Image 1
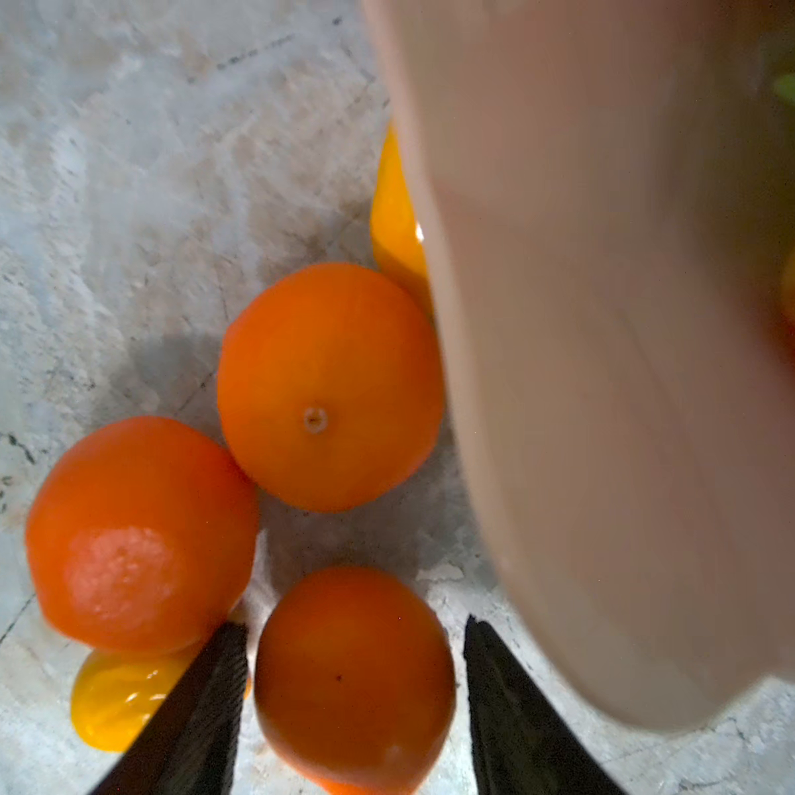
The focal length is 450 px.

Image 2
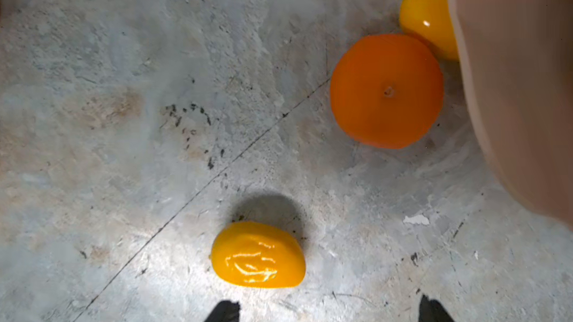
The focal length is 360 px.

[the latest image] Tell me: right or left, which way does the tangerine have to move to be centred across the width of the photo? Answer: left
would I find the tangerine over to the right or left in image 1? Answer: left
